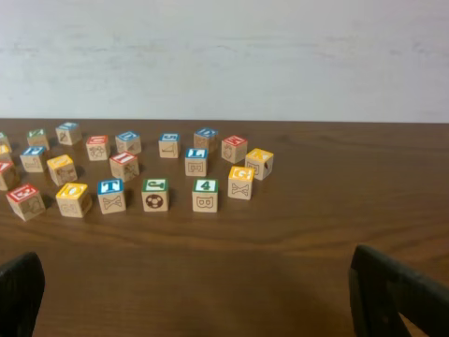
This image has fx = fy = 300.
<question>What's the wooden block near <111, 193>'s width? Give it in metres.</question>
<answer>0.031</answer>
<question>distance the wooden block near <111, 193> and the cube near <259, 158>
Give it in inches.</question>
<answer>8.0</answer>
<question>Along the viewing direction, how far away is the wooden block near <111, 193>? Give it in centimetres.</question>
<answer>36.5</answer>
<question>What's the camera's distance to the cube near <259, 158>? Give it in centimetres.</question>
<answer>42.1</answer>
